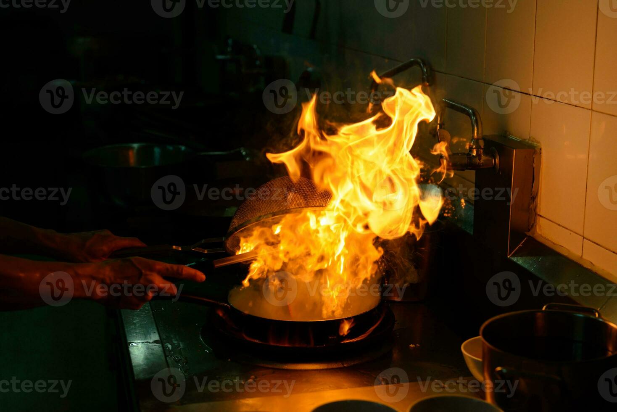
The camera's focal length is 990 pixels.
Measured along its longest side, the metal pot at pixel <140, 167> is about 0.4m.
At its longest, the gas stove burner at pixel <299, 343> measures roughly 0.3m.
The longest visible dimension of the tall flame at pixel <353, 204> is 0.5m.
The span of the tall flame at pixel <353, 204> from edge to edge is 0.3m.
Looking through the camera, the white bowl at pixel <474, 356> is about 1.5m away.
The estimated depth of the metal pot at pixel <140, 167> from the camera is 2.5m.
